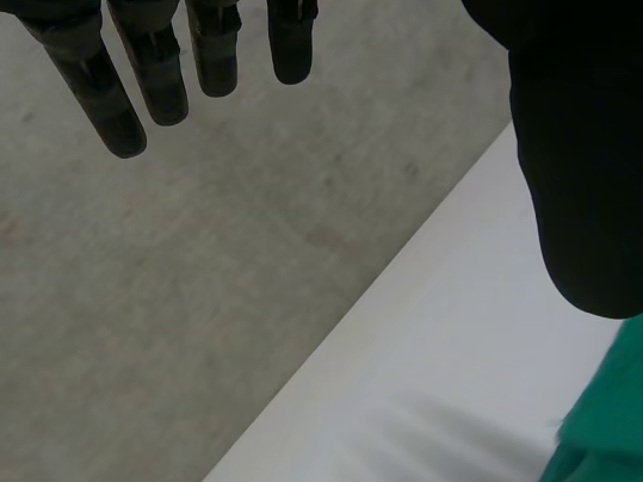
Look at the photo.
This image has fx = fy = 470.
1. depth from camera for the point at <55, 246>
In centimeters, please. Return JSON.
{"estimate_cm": 58.1}
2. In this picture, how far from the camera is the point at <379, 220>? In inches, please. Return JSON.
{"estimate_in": 28.4}
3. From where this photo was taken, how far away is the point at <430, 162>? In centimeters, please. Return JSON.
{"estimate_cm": 75.7}
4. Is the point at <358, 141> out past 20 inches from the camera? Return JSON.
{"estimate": true}
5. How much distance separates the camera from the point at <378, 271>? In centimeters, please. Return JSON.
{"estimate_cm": 71.2}
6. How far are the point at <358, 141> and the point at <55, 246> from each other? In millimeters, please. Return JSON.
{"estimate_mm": 447}
